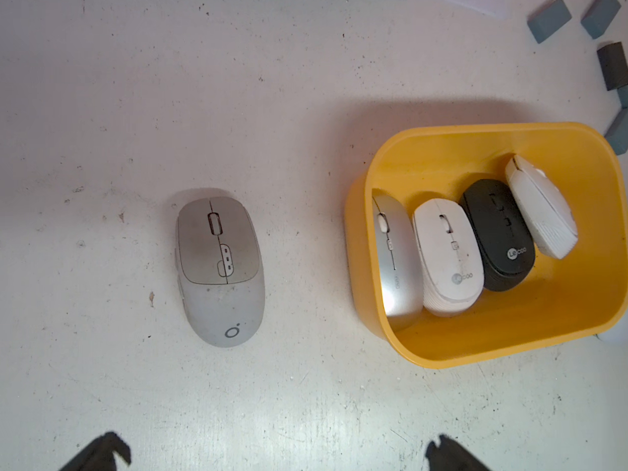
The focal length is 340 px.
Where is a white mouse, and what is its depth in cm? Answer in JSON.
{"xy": [444, 229], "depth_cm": 29.9}
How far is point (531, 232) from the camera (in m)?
0.311
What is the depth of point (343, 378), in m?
0.295
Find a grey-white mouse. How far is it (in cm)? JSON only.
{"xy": [218, 254], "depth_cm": 24.2}
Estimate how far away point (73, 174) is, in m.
0.254
